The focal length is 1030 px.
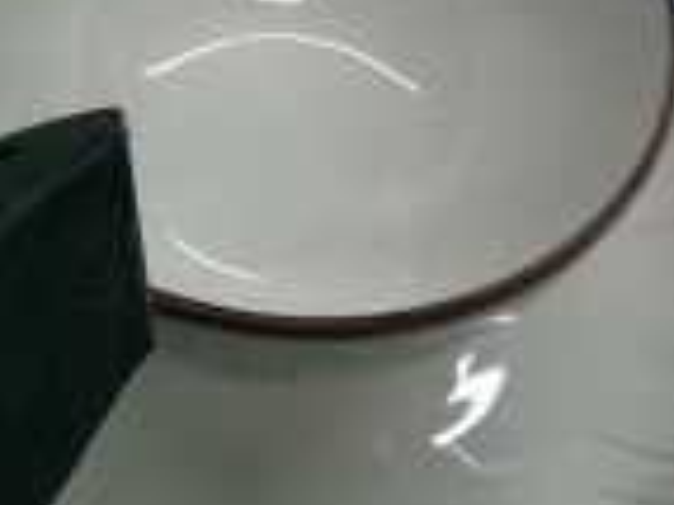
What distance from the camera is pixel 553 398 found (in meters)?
0.197

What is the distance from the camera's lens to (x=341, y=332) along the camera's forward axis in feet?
0.417

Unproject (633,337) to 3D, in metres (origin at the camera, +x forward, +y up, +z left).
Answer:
(0.201, -0.017, -0.059)

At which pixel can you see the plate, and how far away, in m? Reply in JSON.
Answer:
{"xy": [582, 412], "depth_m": 0.195}

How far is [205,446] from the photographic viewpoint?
0.189m

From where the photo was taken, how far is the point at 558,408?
0.196 meters

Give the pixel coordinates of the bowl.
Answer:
(275, 7)

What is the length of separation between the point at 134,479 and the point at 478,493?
2.30 inches

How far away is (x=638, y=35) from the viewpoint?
162 millimetres

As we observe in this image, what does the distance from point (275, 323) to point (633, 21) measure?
0.266 feet

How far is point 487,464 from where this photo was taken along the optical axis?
0.191 meters

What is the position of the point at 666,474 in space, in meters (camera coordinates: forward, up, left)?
(0.176, -0.039, -0.057)

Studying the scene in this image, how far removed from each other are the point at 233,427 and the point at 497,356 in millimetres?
51

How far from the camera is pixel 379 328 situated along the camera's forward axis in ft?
0.419

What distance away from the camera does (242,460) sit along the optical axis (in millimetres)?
189
